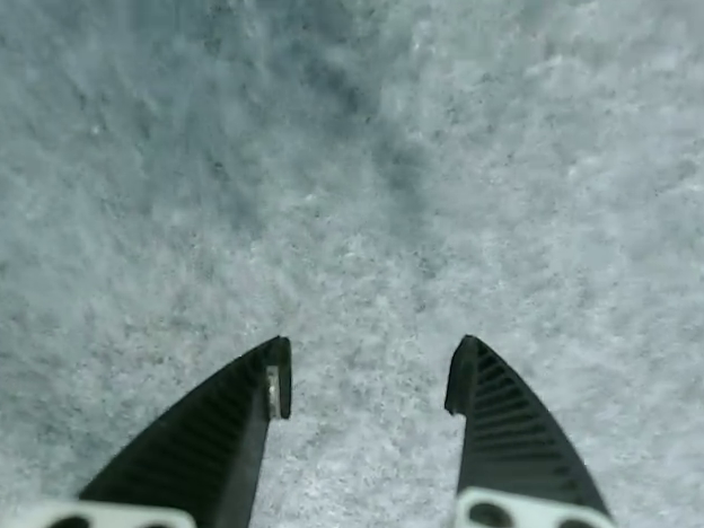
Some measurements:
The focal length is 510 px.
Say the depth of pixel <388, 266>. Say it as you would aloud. Fifteen centimetres.
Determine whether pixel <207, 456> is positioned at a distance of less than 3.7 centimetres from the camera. No.
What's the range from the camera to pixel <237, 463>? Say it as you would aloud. Nine centimetres.
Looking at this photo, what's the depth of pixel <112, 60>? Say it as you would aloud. Thirteen centimetres.
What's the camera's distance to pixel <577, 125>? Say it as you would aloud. Fourteen centimetres.
